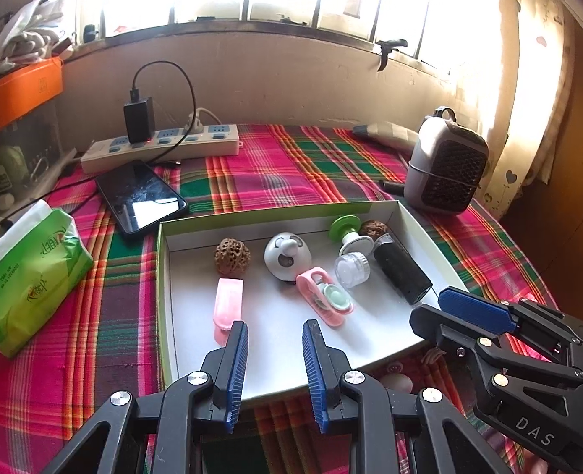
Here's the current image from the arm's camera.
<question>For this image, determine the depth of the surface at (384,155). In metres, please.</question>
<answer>The camera is 0.468 metres from the surface at (384,155).</answer>
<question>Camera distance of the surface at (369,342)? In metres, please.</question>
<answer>I'd say 0.179 metres.</answer>
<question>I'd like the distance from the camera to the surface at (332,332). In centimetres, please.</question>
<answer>About 18.2 centimetres.</answer>
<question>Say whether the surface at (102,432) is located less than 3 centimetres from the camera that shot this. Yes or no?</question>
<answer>no</answer>
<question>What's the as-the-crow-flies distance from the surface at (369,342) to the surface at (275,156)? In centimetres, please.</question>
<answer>Somewhere around 29.5 centimetres.</answer>
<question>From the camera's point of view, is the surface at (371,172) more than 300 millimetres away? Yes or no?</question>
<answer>yes</answer>
